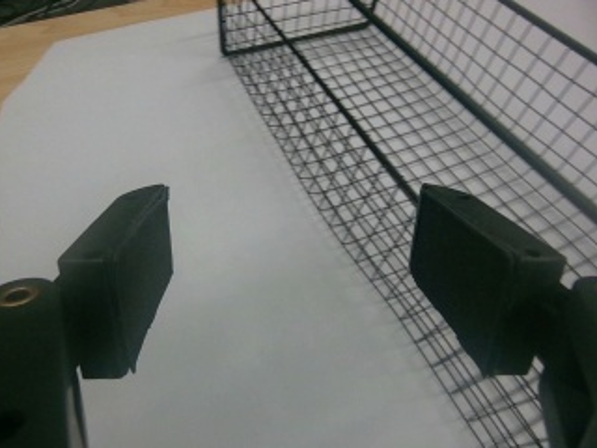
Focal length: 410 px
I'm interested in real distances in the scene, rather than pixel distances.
Q: Report the point-to-point distance between the point at <263, 406> and the point at <73, 88>.
A: ~27.2 cm
Q: Could you tell me how far apart the point at <435, 142> and the point at <392, 124> really are?
A: ~3.3 cm
Q: Of the point at <435, 142> and the point at <284, 348>, which one is farther from the camera?
A: the point at <435, 142>
